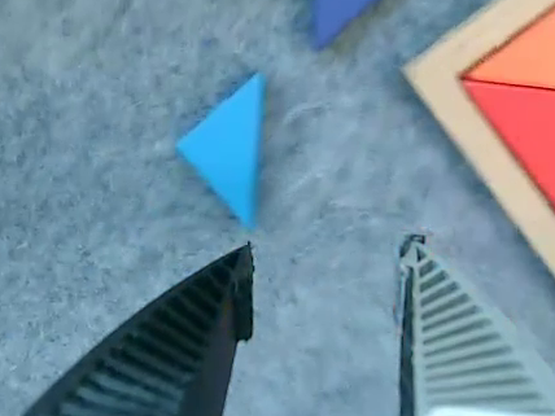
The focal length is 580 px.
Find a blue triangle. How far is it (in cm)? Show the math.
Location: (221, 148)
Edges: (176, 145), (258, 151)
Size in pixels = sqrt((258 - 176)^2 + (151 - 145)^2) = 82 px
Actual size: about 2.4 cm
Depth = focal length * actual size / size in pixels = 580 * 2.4 / 82 = 17.0 cm
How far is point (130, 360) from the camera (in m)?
0.090
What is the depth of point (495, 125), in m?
0.158
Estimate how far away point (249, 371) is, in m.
0.196
